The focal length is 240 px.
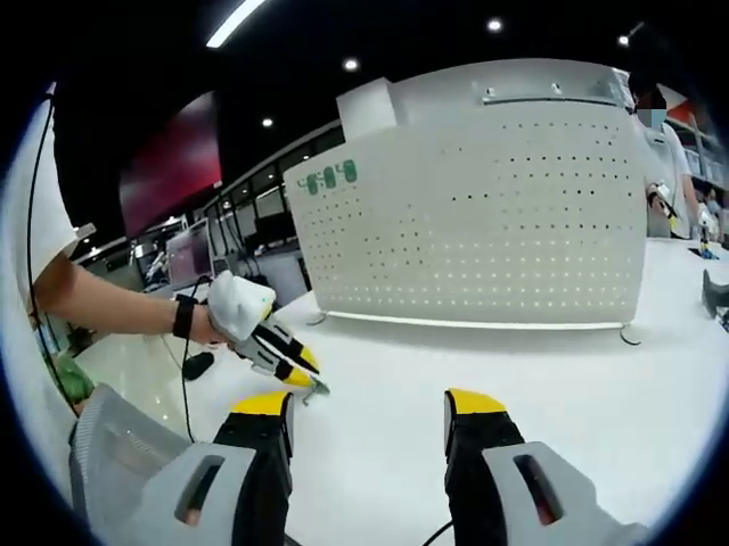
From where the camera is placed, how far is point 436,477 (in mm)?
169

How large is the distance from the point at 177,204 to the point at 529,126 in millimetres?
899

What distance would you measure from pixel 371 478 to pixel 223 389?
33.1cm

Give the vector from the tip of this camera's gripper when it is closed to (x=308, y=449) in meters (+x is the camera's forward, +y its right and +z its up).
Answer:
(0.103, -0.084, -0.148)

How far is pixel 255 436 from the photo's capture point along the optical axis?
66mm

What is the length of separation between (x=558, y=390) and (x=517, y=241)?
0.745 ft

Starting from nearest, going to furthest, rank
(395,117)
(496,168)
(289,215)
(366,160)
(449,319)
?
(496,168) → (366,160) → (449,319) → (395,117) → (289,215)

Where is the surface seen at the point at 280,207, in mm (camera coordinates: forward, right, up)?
(4304, -1701, 1425)

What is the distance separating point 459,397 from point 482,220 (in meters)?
0.315

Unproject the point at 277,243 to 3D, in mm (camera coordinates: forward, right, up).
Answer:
(2988, -1199, 486)

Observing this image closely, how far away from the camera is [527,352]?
0.978 ft

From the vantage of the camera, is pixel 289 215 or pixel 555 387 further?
pixel 289 215

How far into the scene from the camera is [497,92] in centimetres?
139.1

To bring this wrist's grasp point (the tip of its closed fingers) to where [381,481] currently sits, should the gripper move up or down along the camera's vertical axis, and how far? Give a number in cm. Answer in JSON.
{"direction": "down", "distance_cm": 14.6}

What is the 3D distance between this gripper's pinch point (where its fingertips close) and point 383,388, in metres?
0.215

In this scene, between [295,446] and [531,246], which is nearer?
[295,446]

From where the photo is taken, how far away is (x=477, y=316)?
0.399 m

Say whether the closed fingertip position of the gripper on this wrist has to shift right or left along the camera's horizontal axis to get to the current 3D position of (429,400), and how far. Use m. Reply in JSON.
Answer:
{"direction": "right", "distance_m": 0.068}

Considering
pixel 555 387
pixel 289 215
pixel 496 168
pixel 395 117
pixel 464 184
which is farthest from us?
pixel 289 215

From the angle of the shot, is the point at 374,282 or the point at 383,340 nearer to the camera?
the point at 383,340

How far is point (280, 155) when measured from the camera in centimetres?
392.0

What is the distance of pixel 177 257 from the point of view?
740 mm

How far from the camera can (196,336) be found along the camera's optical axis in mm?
263

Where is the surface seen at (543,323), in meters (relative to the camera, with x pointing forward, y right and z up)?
(0.332, 0.304, -0.074)

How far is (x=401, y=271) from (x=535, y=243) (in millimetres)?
246

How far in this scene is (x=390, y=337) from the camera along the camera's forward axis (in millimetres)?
447

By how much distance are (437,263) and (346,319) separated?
264mm
